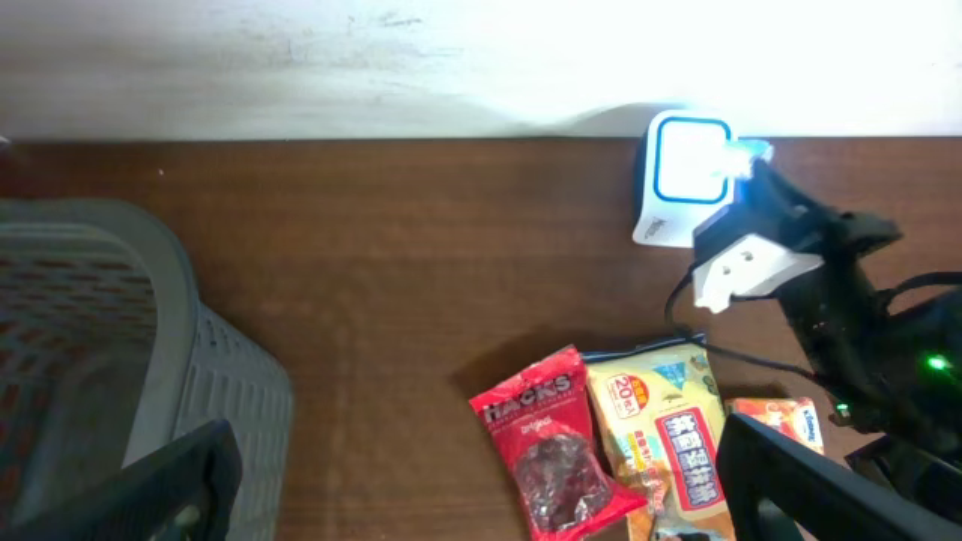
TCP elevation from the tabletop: 41.0 cm.
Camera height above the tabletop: 51.1 cm.
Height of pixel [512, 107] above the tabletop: 5.4 cm.
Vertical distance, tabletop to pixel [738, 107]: 5.6 cm.
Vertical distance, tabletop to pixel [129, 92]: 8.5 cm.
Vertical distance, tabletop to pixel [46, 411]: 4.2 cm.
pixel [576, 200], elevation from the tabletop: 0.0 cm.
